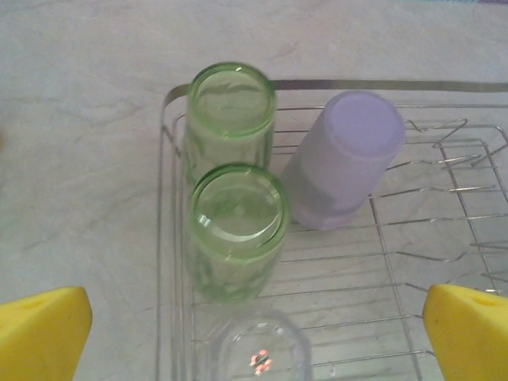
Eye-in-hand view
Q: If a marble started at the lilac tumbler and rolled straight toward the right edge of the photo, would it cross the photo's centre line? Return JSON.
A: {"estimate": "no"}
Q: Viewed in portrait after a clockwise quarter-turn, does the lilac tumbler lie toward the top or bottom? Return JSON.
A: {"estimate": "bottom"}
